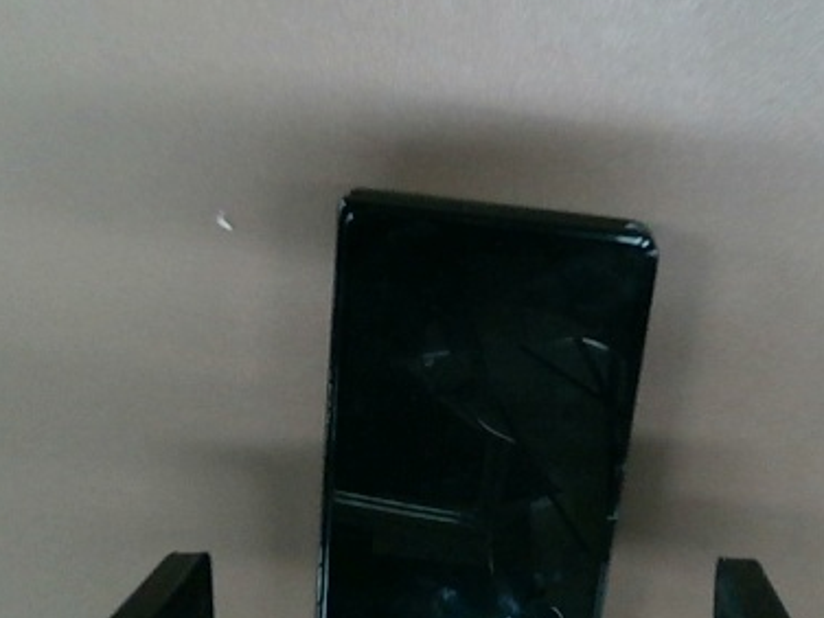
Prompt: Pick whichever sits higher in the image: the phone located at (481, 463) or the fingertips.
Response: In the image, the phone located at (481, 463) appears higher than the fingertips.

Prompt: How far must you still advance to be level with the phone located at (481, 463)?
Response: 23 millimeters from the fingertips.

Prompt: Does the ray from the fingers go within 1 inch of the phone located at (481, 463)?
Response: yes

